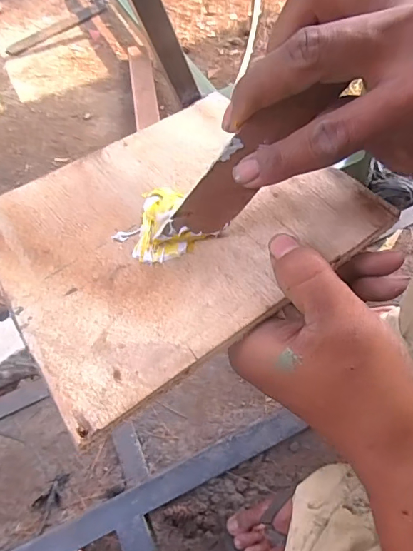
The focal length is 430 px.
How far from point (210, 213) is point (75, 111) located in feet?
4.062

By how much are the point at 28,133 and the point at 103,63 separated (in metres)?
0.384

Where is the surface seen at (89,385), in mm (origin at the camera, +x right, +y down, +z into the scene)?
(-49, 46, 183)

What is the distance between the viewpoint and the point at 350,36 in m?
0.171

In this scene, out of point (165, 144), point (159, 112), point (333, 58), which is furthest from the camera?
point (159, 112)

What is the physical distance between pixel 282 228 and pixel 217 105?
0.119 meters

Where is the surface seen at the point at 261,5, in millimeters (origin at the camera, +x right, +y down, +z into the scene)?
(193, -931, 1466)

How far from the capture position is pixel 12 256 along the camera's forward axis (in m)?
0.229

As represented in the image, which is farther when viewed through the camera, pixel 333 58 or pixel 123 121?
pixel 123 121

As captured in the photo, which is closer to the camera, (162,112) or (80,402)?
(80,402)

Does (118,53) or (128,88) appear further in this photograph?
(118,53)

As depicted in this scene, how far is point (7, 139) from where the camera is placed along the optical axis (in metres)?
1.267

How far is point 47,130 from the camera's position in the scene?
1.265 metres

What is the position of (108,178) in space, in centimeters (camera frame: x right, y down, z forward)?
(-5.9, -5.9, 26.1)

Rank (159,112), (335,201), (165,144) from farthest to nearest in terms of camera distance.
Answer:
1. (159,112)
2. (165,144)
3. (335,201)

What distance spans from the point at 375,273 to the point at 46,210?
0.610ft

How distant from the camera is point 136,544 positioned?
0.578 metres

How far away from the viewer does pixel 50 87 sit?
138.7 centimetres

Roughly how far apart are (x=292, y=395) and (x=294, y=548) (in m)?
0.433

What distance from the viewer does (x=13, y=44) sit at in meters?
1.494

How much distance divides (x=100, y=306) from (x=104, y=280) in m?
0.016

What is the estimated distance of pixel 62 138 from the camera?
1.254 m

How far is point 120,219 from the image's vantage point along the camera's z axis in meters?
0.240
